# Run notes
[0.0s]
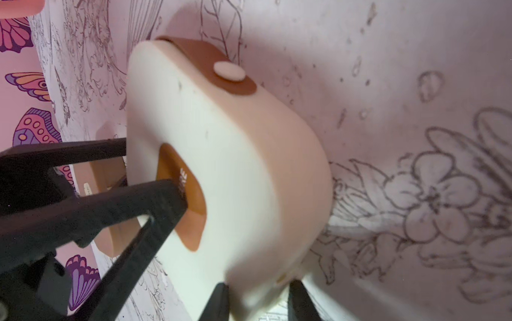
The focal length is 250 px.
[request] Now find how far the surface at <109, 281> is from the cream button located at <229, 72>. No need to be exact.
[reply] approx. 88 mm
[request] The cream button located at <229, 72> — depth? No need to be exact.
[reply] approx. 93 mm
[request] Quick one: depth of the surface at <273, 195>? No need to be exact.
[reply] approx. 71 mm
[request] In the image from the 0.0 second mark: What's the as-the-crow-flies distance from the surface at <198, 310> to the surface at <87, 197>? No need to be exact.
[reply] approx. 72 mm
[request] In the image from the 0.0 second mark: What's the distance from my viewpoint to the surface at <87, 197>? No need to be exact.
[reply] approx. 93 mm
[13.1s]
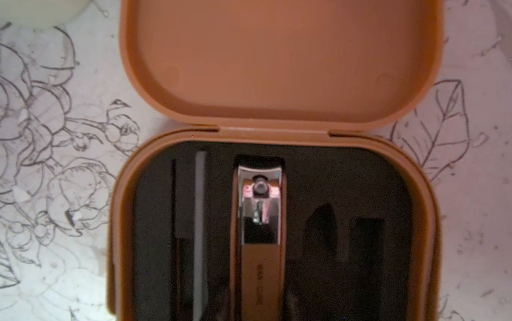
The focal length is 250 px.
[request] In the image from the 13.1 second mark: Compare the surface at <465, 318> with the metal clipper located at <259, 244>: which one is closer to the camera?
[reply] the metal clipper located at <259, 244>
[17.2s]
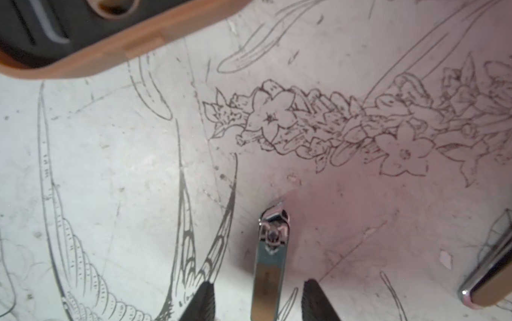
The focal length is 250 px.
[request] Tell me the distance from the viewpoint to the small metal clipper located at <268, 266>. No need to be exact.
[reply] approx. 106 mm
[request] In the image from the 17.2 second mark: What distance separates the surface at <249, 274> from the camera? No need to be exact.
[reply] approx. 113 mm
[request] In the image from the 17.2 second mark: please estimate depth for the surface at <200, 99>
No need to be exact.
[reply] approx. 94 mm
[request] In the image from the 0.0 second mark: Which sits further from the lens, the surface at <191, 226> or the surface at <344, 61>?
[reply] the surface at <191, 226>
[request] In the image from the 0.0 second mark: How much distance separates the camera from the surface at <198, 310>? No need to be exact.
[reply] approx. 126 mm
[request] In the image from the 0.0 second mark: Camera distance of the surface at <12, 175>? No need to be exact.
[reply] approx. 140 mm
